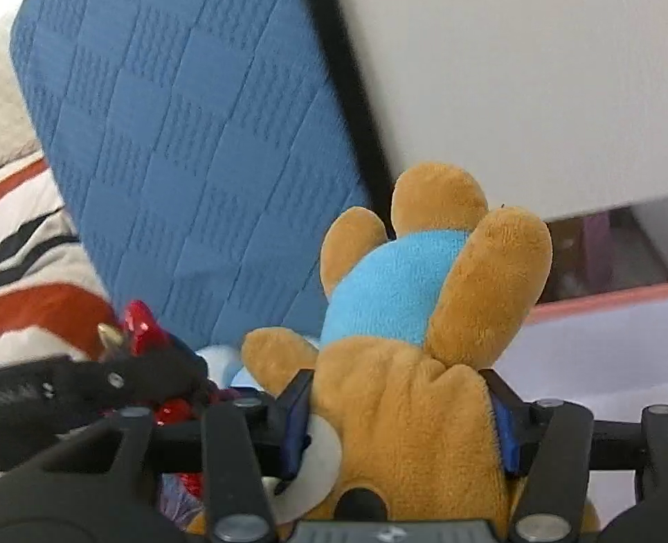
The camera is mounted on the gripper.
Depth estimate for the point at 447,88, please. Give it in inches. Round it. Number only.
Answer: 13
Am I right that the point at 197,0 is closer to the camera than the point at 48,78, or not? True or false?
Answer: True.
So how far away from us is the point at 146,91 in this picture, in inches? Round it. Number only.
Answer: 17
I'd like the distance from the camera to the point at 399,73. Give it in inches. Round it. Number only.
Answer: 13
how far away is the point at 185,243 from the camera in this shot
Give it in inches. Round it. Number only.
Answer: 20
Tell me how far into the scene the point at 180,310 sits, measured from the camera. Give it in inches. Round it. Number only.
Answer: 22
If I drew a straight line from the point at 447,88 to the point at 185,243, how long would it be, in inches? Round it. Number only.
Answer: 12
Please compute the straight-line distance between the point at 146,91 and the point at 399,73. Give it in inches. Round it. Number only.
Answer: 9
